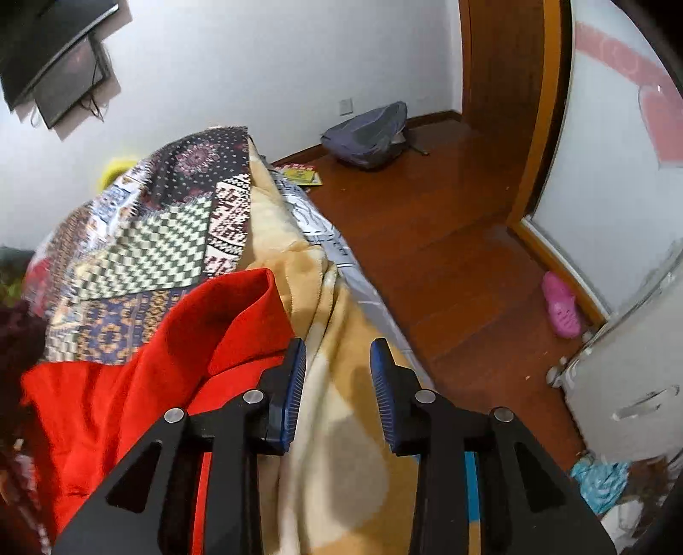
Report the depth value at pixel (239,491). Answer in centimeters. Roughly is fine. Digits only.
4
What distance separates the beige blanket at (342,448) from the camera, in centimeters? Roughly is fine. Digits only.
15
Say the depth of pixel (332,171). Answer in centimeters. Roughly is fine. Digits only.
125
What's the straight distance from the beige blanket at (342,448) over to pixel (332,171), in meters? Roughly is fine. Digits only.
1.29
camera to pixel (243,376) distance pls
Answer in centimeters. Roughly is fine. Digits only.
14
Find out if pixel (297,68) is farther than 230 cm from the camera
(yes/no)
no
